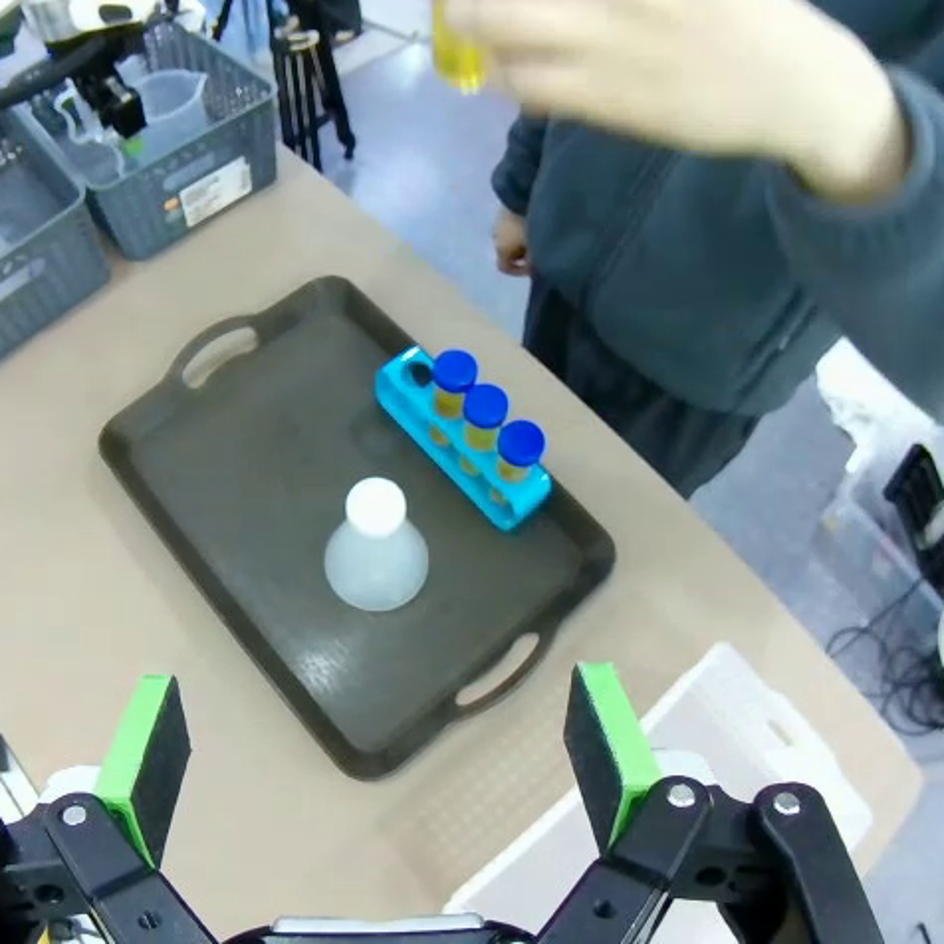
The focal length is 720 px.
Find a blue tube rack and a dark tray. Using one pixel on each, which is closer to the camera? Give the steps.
Blue tube rack: at (508, 502), depth ≈ 56.1 cm
Dark tray: at (238, 467), depth ≈ 63.4 cm
Depths: 56.1 < 63.4
Answer: blue tube rack
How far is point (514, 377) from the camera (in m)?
0.67
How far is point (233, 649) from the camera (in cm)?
57.4
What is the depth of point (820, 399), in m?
1.65
